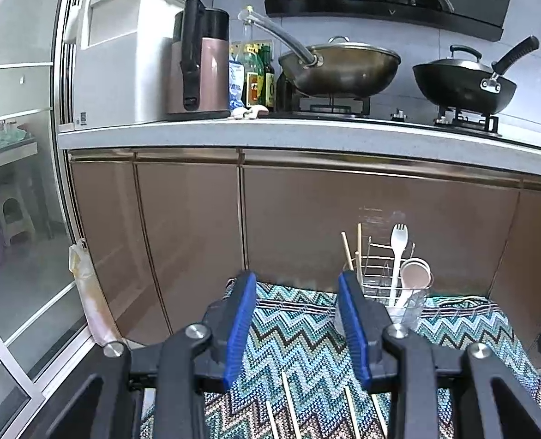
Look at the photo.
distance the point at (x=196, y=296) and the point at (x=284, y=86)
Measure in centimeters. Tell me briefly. The point at (x=284, y=86) lies at a distance from the point at (x=196, y=296) of about 72.6 cm.
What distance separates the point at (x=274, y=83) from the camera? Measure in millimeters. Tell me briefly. From where the picture was taken, the point at (x=274, y=83) is about 903 mm away.
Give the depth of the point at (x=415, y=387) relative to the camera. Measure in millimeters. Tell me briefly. The point at (x=415, y=387) is at a depth of 53 mm.
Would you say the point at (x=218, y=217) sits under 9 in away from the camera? No.
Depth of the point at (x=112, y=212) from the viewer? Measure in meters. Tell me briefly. The point at (x=112, y=212) lies at roughly 0.647 m from the camera.
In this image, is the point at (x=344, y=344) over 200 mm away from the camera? Yes.
